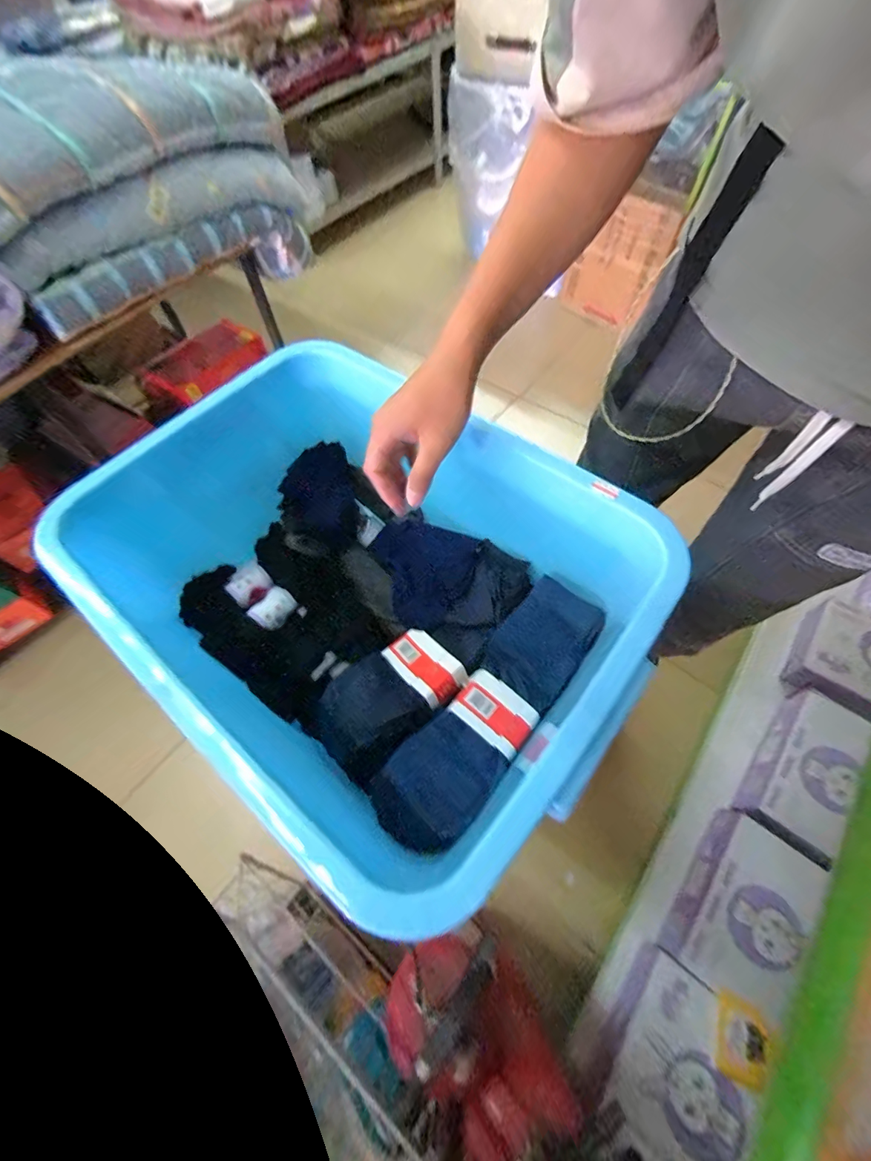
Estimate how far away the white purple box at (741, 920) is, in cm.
66.0
